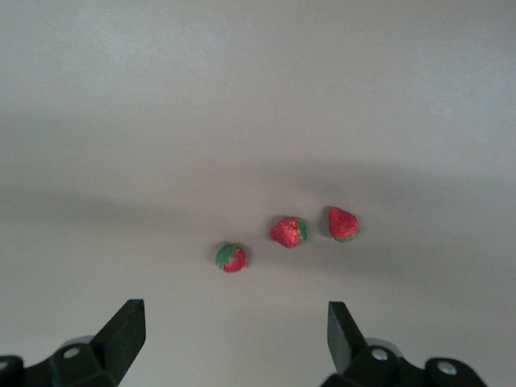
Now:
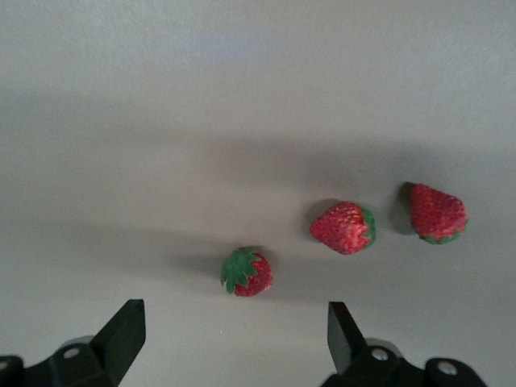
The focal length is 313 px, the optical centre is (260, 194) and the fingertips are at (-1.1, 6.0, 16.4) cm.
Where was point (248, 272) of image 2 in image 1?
[232, 258]
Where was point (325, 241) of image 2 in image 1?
[277, 240]
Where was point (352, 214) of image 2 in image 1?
[292, 224]
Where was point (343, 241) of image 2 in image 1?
[286, 240]
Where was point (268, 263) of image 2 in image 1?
[244, 252]
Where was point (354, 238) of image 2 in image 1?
[292, 238]
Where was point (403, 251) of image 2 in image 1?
[322, 245]
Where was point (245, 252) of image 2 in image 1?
[230, 246]
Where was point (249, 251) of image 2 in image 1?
[233, 246]
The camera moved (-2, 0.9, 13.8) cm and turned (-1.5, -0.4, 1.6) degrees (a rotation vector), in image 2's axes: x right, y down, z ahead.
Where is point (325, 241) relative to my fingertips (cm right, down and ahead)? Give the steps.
In image 1: (277, 240)
Lens distortion: small
With the camera's turn undone = (277, 240) rotated by (1.5, 0.4, -1.6) degrees = (280, 231)
Parallax in x = 280 - 325 = -45 px
Pixels from centre = 280 - 260 = 20 px
Depth = (focal length · move right - pixels from centre · move ahead) / parallax = (313 · (-2) - 20 · 13.8) / (-45) = (-626 - 276) / (-45) = -902 / (-45) = 20.0 cm
Right of the camera = (x - centre x) · depth / focal length = (325 - 260) · 20.0 / 313 = 4.2 cm
Down from the camera = (y - centre y) · depth / focal length = (241 - 194) · 20.0 / 313 = 3.0 cm
Offset = (right, down, depth) - fingertips = (4.2, 3.0, 20.0) - (-1.1, 6.0, 16.4) = (5.3, -3.0, 3.6) cm
If I closed now, would that point be between the fingertips? no
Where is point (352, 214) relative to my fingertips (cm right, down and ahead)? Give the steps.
In image 1: (292, 224)
Lens distortion: small
With the camera's turn undone = (292, 224) rotated by (1.5, 0.4, -1.6) degrees = (295, 215)
Parallax in x = 295 - 352 = -57 px
Pixels from centre = 295 - 260 = 35 px
Depth = (focal length · move right - pixels from centre · move ahead) / parallax = (313 · (-2) - 35 · 13.8) / (-57) = (-626 - 483) / (-57) = -1109 / (-57) = 19.5 cm
Right of the camera = (x - centre x) · depth / focal length = (352 - 260) · 19.5 / 313 = 5.7 cm
Down from the camera = (y - centre y) · depth / focal length = (214 - 194) · 19.5 / 313 = 1.2 cm
Offset = (right, down, depth) - fingertips = (5.7, 1.2, 19.5) - (-1.1, 6.0, 16.4) = (6.8, -4.8, 3.1) cm
If I closed now, would that point be between the fingertips? no
